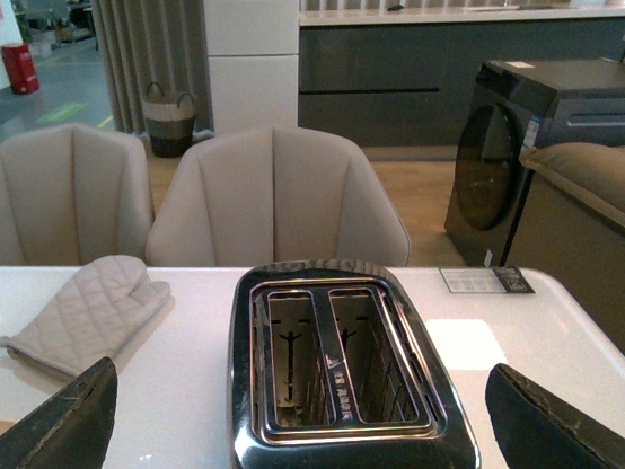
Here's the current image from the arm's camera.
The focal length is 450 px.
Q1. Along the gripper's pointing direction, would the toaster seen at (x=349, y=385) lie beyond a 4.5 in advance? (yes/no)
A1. yes

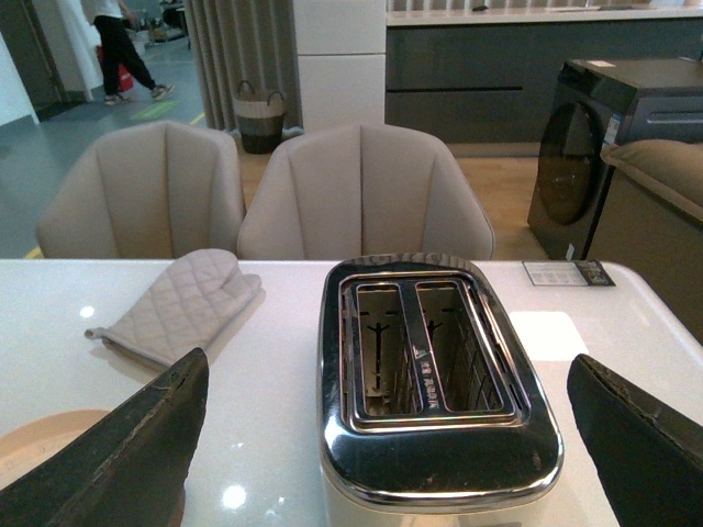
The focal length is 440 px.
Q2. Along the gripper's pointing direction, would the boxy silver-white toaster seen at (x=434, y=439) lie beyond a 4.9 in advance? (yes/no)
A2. no

